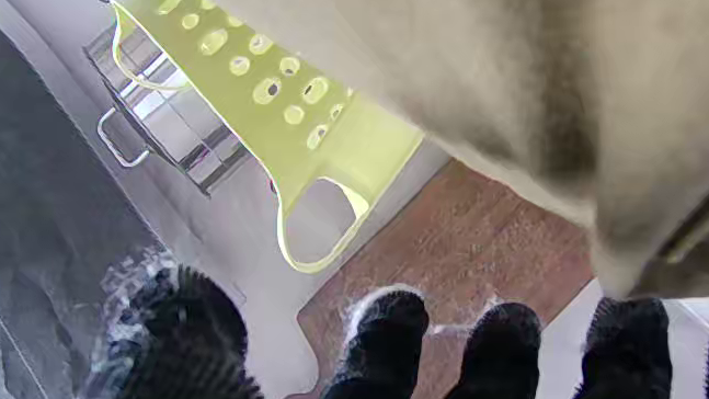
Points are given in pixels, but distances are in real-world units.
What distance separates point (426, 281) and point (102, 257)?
1.079 ft

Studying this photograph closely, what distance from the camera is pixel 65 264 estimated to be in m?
0.63

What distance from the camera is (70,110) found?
69.2 cm

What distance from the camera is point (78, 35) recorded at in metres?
0.72

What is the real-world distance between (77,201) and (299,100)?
0.41 metres

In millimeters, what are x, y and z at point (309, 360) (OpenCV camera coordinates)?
(-36, 138, 517)

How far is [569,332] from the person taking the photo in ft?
1.48

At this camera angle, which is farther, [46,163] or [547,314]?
[46,163]

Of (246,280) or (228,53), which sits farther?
(246,280)

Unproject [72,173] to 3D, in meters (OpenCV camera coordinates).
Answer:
(-0.289, -0.026, 0.664)

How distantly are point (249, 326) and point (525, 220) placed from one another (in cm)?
26.0

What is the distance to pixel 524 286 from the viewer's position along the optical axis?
0.47m

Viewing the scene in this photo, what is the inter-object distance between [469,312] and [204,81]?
27.7 cm

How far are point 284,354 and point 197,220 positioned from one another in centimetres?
15.9

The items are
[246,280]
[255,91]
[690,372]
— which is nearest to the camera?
[255,91]

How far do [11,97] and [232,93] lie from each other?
512 mm

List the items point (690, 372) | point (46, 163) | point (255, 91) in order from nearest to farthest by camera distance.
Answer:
point (255, 91)
point (690, 372)
point (46, 163)

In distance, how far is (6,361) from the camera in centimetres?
62.5

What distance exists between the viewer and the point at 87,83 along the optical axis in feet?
2.29

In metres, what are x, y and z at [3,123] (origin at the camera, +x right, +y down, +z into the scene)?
(-0.385, -0.084, 0.718)

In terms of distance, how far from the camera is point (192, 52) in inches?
13.05

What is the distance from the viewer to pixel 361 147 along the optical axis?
0.36 meters
